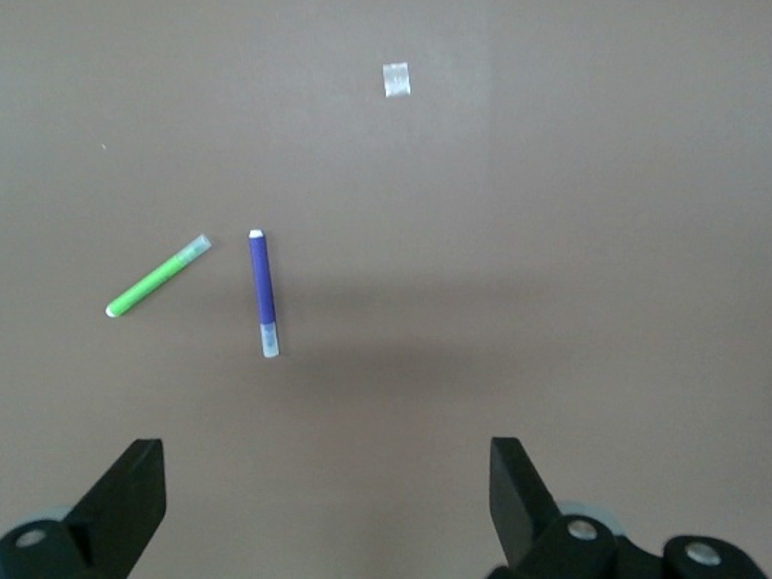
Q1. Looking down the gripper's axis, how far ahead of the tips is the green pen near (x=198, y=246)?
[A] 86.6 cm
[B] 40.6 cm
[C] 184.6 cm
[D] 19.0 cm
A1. B

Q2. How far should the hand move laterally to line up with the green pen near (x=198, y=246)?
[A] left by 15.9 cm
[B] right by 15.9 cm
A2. A

